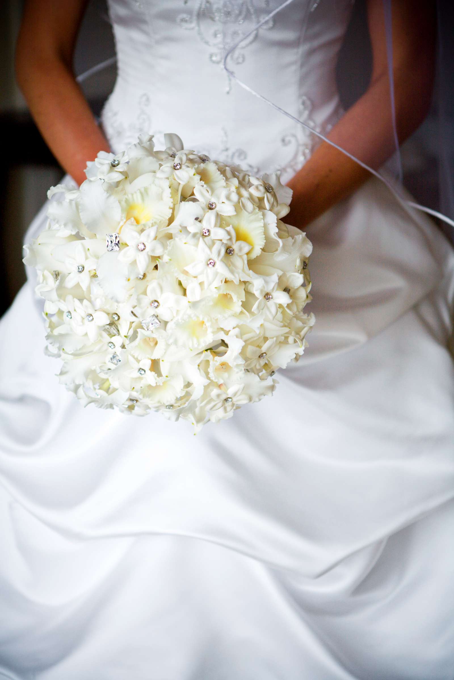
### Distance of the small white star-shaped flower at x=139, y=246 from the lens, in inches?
27.4

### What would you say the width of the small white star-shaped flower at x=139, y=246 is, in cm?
4.1

